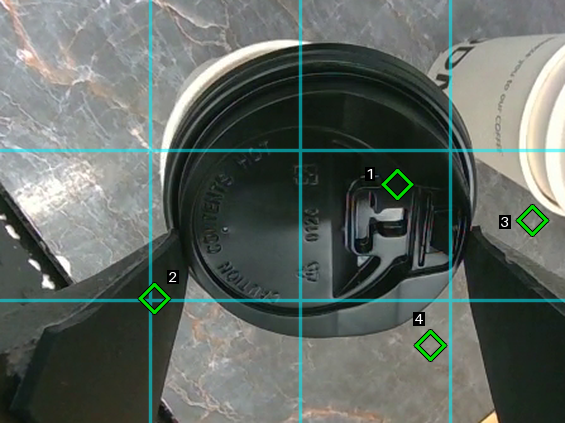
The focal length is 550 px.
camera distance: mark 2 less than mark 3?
yes
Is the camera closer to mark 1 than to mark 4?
yes
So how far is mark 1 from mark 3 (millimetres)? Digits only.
283
